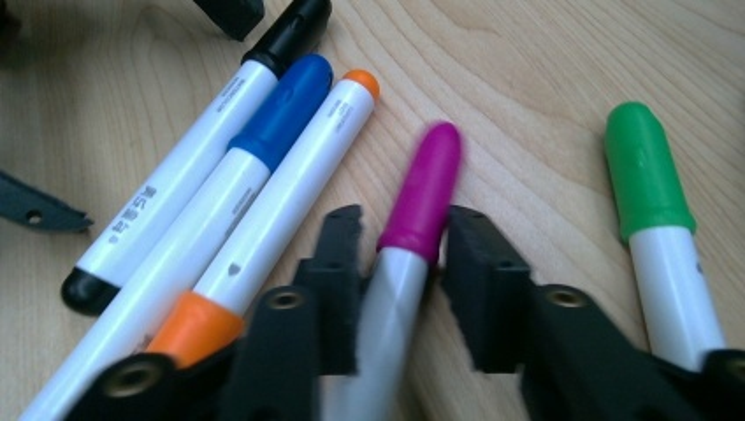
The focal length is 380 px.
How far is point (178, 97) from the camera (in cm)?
14.2
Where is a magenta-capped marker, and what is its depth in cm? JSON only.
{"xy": [431, 185], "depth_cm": 9.4}
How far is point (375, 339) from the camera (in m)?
0.076
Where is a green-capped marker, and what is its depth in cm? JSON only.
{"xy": [643, 181], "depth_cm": 10.8}
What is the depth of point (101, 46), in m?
0.155
